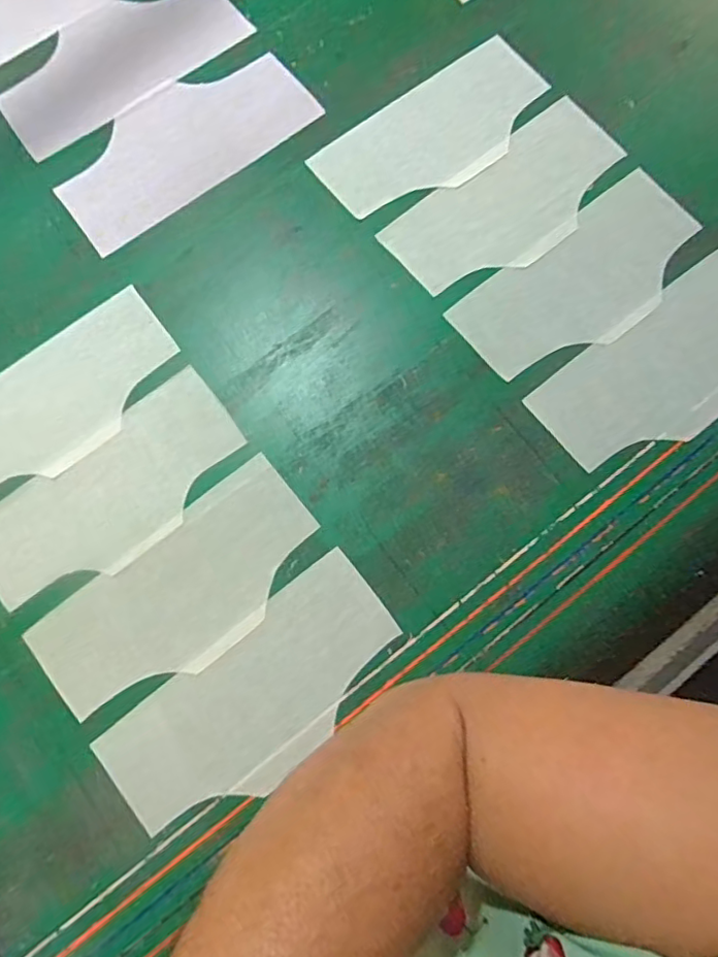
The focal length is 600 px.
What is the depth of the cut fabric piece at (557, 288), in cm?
63.0
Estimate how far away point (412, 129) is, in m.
0.68
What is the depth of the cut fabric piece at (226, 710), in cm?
54.9
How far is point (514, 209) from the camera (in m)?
0.65
